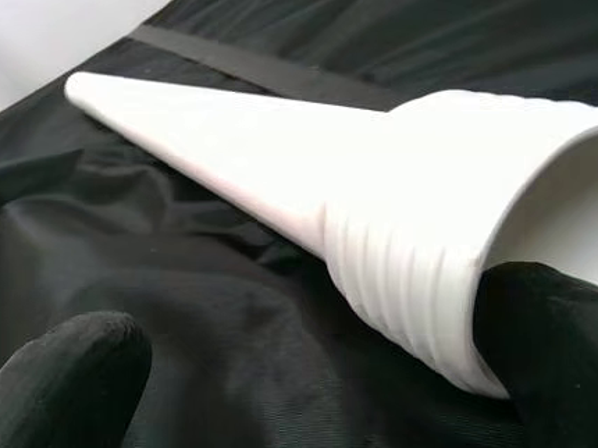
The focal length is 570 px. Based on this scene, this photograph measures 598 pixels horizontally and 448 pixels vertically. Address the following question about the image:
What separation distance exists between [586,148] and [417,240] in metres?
0.03

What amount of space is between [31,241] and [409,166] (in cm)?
23.7

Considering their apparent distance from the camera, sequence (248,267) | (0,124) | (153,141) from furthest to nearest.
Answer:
(0,124)
(153,141)
(248,267)

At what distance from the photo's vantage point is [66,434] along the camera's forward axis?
65mm

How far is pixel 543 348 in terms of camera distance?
0.258 feet

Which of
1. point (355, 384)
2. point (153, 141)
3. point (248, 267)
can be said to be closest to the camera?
point (355, 384)

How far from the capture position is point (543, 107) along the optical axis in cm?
9.1

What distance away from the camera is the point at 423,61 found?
0.24m

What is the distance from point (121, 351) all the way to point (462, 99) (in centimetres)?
7.3

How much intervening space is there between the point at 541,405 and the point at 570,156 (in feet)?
0.14

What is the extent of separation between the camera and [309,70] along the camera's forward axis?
28.2 cm

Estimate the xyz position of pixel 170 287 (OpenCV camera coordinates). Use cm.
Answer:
(-4.1, 2.0, 17.6)

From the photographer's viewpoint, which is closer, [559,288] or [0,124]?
[559,288]

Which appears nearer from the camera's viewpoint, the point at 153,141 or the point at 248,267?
the point at 248,267

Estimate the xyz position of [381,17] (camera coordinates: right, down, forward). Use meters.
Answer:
(0.040, -0.101, 0.287)

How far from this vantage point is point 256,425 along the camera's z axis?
122mm

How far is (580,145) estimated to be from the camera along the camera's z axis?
0.312 feet

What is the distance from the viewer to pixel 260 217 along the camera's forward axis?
0.512ft

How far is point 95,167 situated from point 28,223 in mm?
47

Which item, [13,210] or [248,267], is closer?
[248,267]

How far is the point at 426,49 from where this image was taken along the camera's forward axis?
9.56 inches

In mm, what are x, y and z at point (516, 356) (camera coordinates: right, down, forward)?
(33, 20, 86)

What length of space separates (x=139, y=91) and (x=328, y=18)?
4.43 inches
